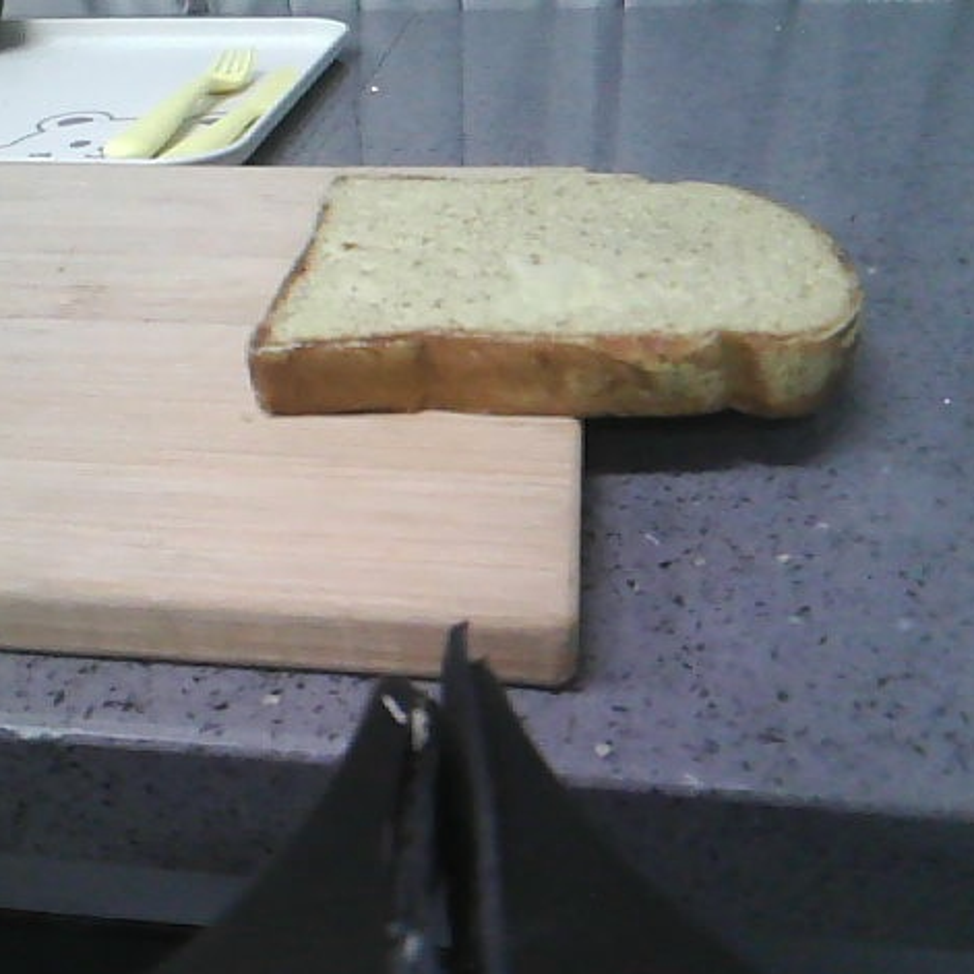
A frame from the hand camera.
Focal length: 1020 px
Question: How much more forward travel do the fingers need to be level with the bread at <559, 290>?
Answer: ~150 mm

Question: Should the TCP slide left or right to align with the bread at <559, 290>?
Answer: right

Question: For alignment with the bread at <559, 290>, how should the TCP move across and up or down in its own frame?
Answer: right: 30 mm / up: 25 mm

